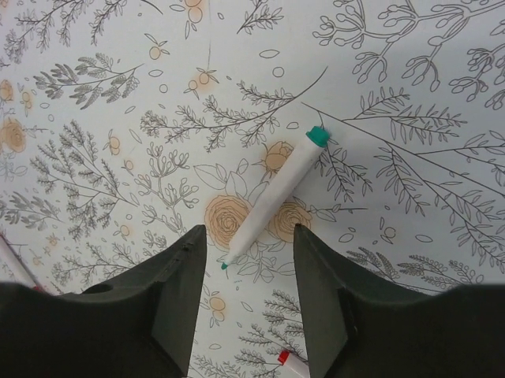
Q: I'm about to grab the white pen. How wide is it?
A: Looks like 0.5 inches.
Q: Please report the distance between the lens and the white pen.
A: About 7.2 inches from the camera.
